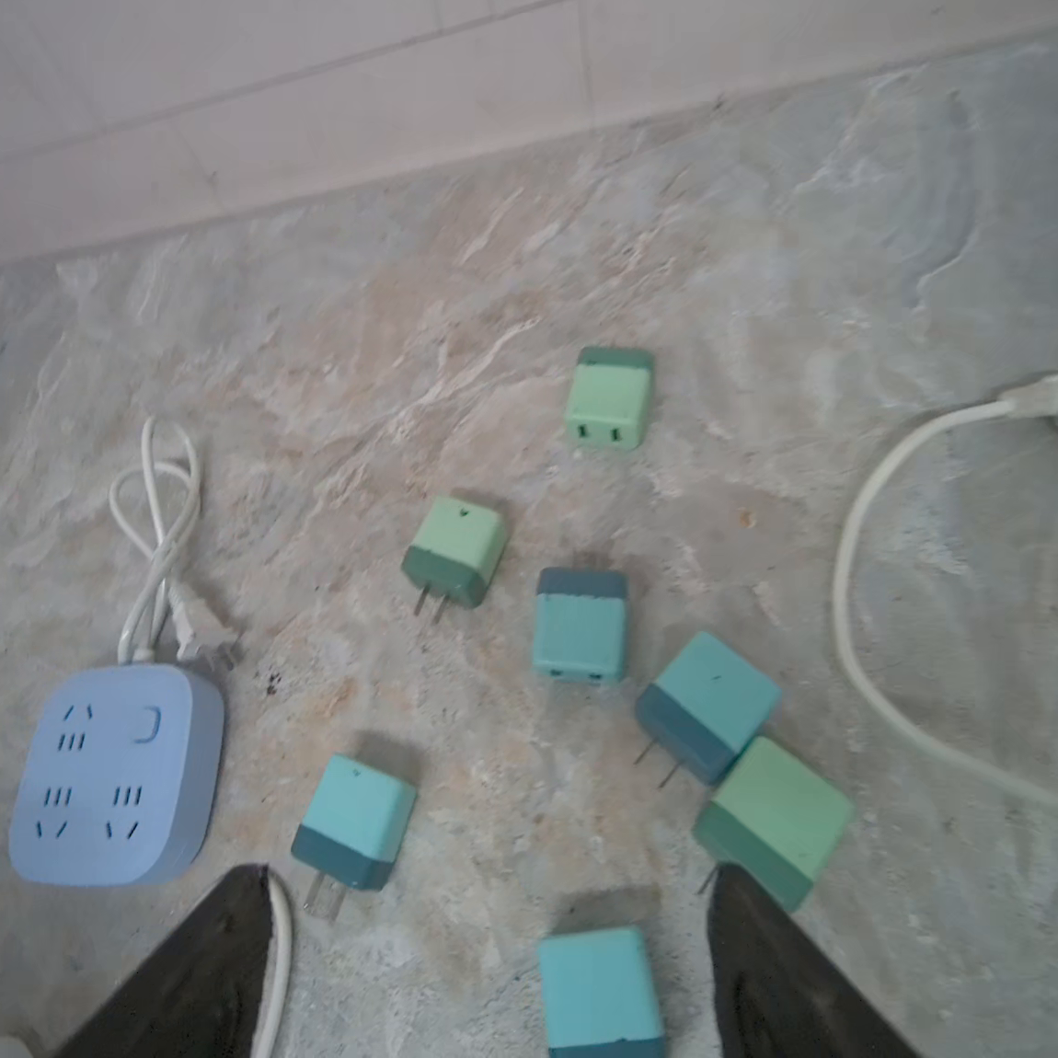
Comparing the pale blue rounded socket block at <599, 994> and the teal plug at <580, 600>, the smaller distance from the camera belongs to the pale blue rounded socket block.
For the teal plug at <580, 600>, the width is 4.1cm.
